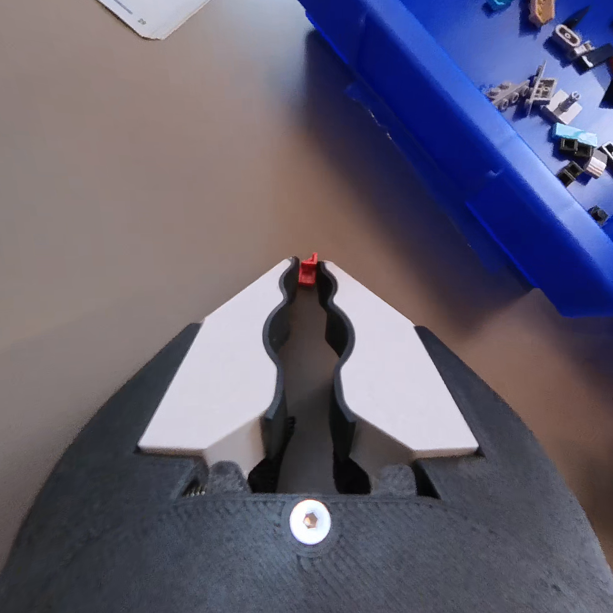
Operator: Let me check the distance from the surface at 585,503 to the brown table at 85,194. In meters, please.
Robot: Around 0.265 meters.
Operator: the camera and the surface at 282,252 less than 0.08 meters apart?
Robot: no
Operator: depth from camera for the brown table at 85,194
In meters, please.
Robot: Its depth is about 0.152 meters.
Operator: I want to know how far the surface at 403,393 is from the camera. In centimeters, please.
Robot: About 7.7 centimeters.
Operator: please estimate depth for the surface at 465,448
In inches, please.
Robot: Around 2.6 inches.
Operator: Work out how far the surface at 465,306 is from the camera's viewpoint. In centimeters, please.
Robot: The surface at 465,306 sits about 16.1 centimeters away.
